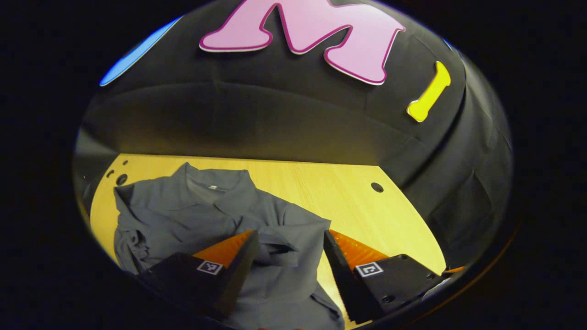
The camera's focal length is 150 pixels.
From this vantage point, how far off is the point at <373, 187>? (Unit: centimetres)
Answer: 43.6 centimetres
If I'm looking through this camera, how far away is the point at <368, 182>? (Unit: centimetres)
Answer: 45.4 centimetres
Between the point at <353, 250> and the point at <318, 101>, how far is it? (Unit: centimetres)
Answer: 27.4 centimetres
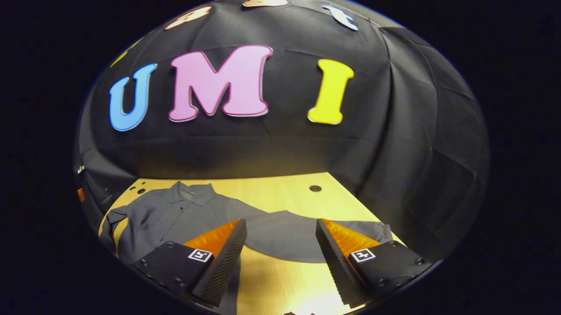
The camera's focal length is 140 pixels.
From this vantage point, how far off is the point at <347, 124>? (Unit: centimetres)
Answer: 61.9 centimetres
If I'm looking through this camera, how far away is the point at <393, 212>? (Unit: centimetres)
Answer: 57.1 centimetres
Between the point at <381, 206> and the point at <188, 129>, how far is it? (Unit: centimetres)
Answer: 110.2 centimetres
